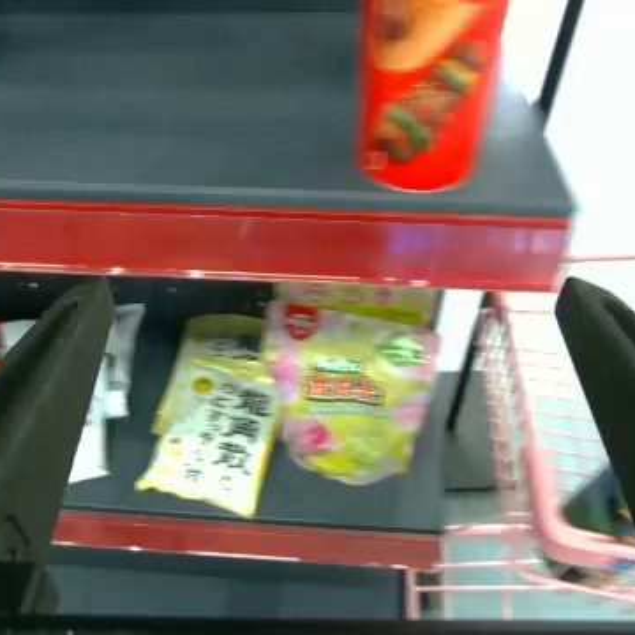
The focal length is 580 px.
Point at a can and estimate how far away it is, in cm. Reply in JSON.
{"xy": [427, 37], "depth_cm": 25.3}
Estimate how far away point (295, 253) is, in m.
0.312
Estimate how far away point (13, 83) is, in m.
0.430
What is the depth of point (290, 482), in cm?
65.4
